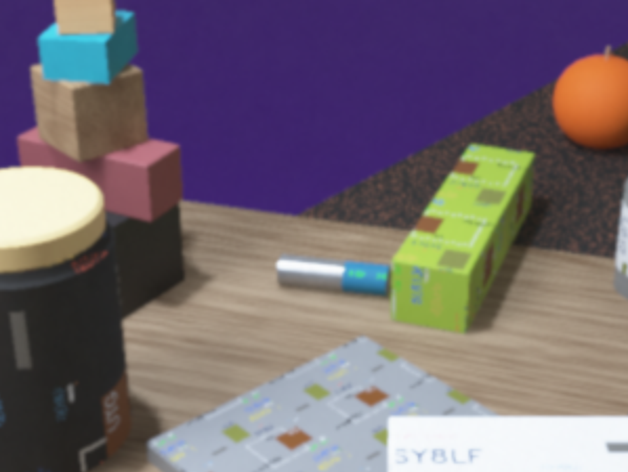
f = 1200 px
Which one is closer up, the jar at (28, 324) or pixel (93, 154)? jar at (28, 324)
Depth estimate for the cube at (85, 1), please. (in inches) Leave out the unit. 24.4
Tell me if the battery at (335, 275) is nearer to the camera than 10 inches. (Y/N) N
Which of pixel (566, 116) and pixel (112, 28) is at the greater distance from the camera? pixel (566, 116)
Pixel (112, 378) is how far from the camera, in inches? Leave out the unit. 21.7
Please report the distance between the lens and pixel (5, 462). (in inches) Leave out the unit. 21.4
